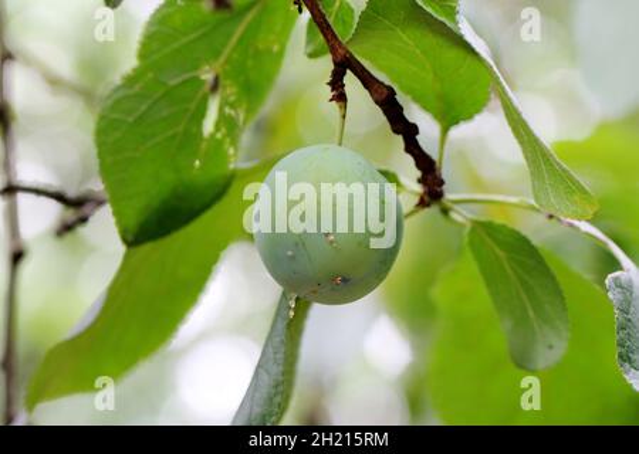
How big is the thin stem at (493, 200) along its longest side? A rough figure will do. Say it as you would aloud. twenty-two millimetres
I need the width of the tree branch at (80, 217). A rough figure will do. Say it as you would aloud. four millimetres
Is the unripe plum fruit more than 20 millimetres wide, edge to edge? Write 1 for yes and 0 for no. 1
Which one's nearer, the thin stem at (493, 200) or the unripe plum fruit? the unripe plum fruit
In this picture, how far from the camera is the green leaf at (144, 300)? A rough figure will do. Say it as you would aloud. three hundred fifty-six millimetres
